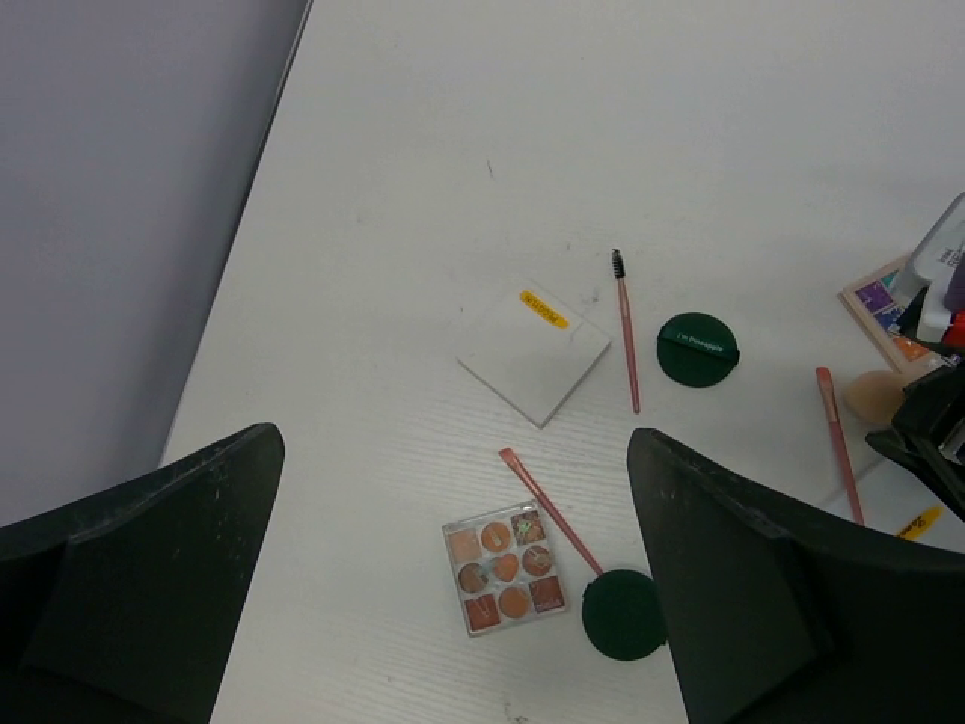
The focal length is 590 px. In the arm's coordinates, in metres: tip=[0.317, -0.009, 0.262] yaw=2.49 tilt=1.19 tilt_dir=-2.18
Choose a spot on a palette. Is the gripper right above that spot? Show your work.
Palette: pixel (501, 554)
Spot straight below the gripper: (510, 512)
Offset right in the image ≈ -0.006 m
Offset up in the image ≈ -0.026 m
Image right, in the arm's axes = (cos(yaw), sin(yaw)) = (cos(2.49), sin(2.49)) = (-0.795, 0.606)
Image up, in the arm's axes = (-sin(yaw), cos(yaw)) = (-0.606, -0.795)
Move = offset right × image right + offset up × image up = -0.006 × (-0.795, 0.606) + (-0.026) × (-0.606, -0.795) = (0.021, 0.017) m
Target = tip + move = (0.317, -0.009) + (0.021, 0.017) = (0.338, 0.008) m
Distance to move = √(0.021² + 0.017²) = 0.027 m
Lined up (within 0.02 m)? 0.027 ≥ 0.02, so no
